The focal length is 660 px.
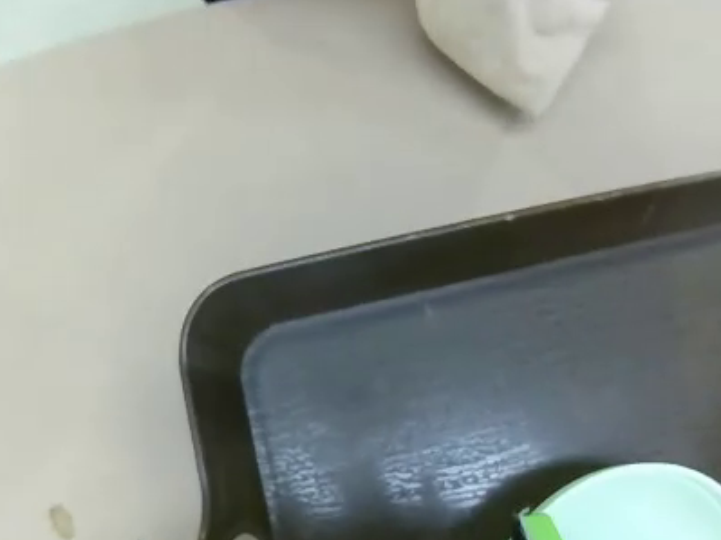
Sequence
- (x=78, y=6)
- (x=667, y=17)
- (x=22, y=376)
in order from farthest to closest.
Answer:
(x=78, y=6) > (x=667, y=17) > (x=22, y=376)

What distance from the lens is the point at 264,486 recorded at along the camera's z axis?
251 mm

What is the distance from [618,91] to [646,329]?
5.12 inches

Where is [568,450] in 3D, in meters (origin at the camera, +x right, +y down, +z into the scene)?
(0.094, 0.078, 0.275)

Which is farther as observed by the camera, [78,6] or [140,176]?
[78,6]

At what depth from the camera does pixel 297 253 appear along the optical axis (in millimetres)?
278

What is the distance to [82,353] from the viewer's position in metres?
0.254

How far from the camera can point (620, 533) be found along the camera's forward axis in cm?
22.1

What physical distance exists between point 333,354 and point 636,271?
0.507 ft

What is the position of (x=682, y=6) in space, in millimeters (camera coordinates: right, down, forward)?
(207, -168, 361)

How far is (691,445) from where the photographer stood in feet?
0.935

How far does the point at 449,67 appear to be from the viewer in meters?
0.316

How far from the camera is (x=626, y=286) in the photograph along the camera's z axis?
29.9 centimetres

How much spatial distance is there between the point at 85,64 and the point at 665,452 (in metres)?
0.335

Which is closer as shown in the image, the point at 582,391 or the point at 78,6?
the point at 582,391

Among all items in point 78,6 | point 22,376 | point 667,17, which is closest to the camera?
point 22,376

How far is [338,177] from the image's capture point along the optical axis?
0.292 metres

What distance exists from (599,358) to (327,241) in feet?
0.442

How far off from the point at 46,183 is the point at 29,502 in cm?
14.2

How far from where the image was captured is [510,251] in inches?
11.24

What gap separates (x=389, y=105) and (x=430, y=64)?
0.034m

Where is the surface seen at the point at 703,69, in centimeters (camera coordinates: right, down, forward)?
(21.0, -12.3, 34.9)
